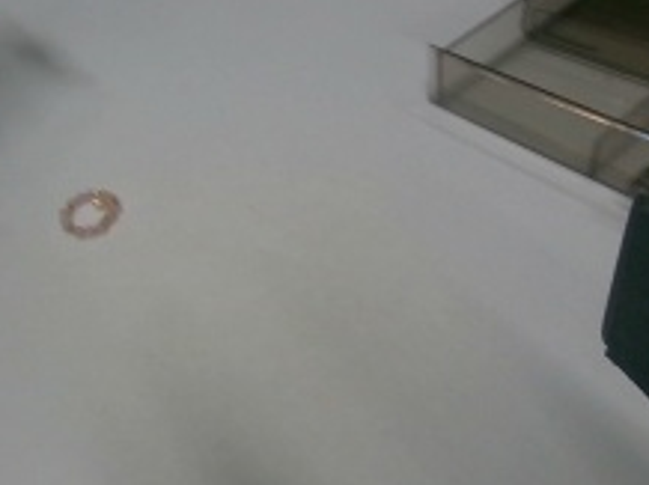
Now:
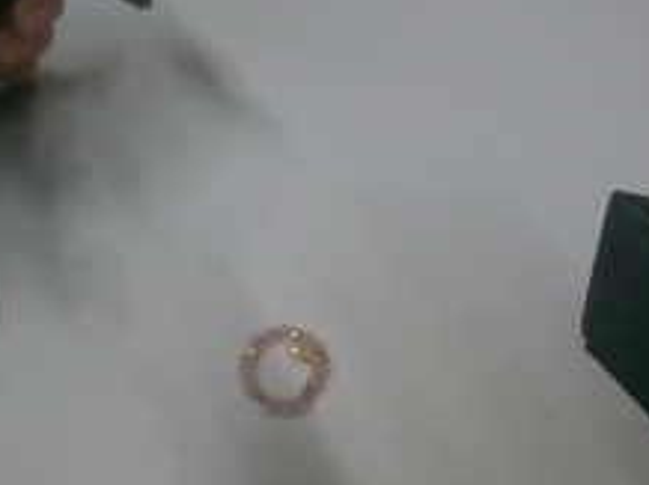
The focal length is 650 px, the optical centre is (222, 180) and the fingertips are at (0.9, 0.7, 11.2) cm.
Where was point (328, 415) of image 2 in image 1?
[118, 232]
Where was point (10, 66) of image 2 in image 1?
out of view
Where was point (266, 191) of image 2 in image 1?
[85, 120]
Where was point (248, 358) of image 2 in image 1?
[65, 210]
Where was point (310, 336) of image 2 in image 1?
[108, 193]
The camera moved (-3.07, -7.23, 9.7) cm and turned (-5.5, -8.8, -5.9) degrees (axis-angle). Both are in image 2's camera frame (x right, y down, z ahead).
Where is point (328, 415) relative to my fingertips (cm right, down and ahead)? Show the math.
Match in image 1: (118, 232)
Lens distortion: small
Corrected for the turn = (118, 232) rotated by (5.5, 8.8, 5.9) degrees = (217, 164)
Disparity in y = 164 - 415 = -251 px
Pixels from centre = 164 - 180 = -16 px
Depth = (focal length * move down - pixels from centre * move ahead) / disparity = (650 * (-7.23) - (-16) * 9.7) / (-251) = (-4699.5 - (-155.2)) / (-251) = -4544.3 / (-251) = 18.1 cm
Right of the camera = (x - centre x) * depth / focal length = (328 - 222) * 18.1 / 650 = 3.0 cm
Down from the camera = (y - centre y) * depth / focal length = (415 - 180) * 18.1 / 650 = 6.5 cm
From the fingertips = (right, down, depth) - fingertips = (3.0, 6.5, 18.1) - (0.9, 0.7, 11.2) = (2.1, 5.8, 6.9) cm
Between the fingers? no
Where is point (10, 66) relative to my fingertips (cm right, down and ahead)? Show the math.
Match in image 1: out of view, so can't triangulate
Estimated depth: about 28.0 cm
Right of the camera = (x - centre x) * depth / focal length = (10 - 222) * 28.0 / 650 = -9.1 cm
Down from the camera = (y - centre y) * depth / focal length = (66 - 180) * 28.0 / 650 = -4.9 cm
From the fingertips = (right, down, depth) - fingertips = (-9.1, -4.9, 28.0) - (0.9, 0.7, 11.2) = (-10.0, -5.6, 16.8) cm
Between the fingers? no
